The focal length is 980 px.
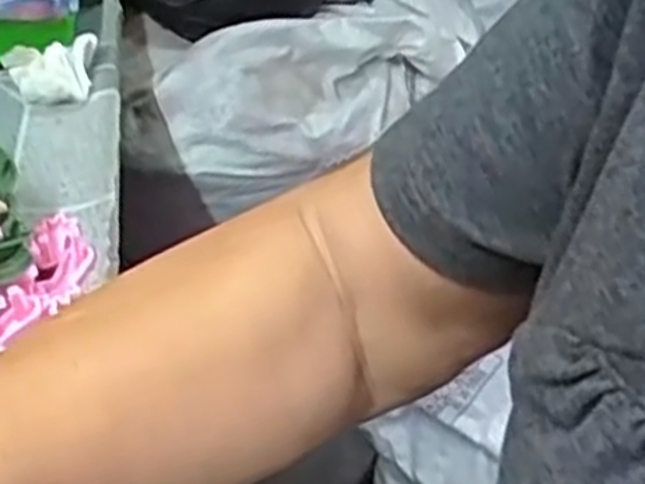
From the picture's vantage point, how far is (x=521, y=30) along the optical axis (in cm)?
29.2

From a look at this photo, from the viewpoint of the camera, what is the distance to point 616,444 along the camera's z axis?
244mm

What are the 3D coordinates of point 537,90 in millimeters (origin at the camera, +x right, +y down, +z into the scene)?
(63, -44, 284)

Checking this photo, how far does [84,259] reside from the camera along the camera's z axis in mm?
455

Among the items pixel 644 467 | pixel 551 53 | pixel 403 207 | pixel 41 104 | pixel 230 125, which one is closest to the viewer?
pixel 644 467

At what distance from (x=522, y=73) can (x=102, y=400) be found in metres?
0.15

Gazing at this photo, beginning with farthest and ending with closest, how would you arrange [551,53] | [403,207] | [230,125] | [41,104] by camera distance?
1. [230,125]
2. [41,104]
3. [403,207]
4. [551,53]

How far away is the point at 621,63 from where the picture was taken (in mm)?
257

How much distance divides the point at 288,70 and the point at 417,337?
1.355ft

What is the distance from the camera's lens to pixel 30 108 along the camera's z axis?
22.00 inches

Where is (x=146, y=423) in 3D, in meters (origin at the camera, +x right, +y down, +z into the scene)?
(-0.051, 0.052, 0.289)

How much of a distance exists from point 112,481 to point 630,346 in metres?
0.15

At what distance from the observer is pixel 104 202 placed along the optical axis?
491mm

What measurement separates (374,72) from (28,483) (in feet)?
1.75

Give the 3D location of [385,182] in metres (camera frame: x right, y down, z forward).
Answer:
(0.021, -0.020, 0.322)

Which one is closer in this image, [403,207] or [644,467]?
[644,467]

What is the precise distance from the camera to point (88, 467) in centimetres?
27.7

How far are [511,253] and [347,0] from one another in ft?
1.77

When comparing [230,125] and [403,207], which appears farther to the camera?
[230,125]

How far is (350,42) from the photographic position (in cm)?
73.3

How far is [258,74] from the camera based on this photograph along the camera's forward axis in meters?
0.70

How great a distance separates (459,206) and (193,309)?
0.293 ft

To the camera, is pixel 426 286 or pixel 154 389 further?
pixel 426 286
